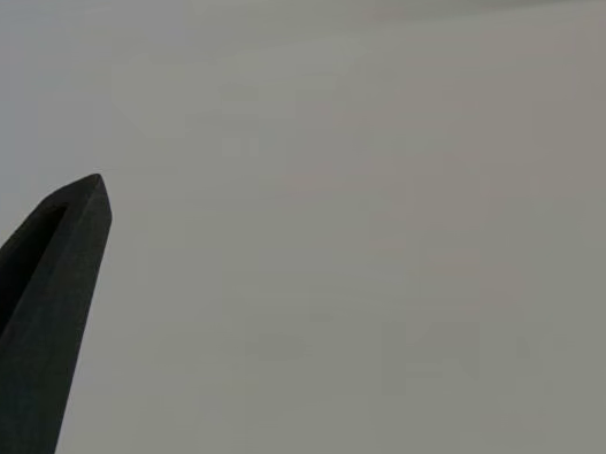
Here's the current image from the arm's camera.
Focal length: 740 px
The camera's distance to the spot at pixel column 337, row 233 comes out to thirty-three centimetres.
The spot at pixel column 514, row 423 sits twenty-four centimetres from the camera.
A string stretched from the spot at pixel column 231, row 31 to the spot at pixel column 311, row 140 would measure sixteen centimetres.
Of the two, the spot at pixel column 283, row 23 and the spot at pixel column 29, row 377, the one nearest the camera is the spot at pixel column 29, row 377.
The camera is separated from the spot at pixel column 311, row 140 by thirty-nine centimetres.
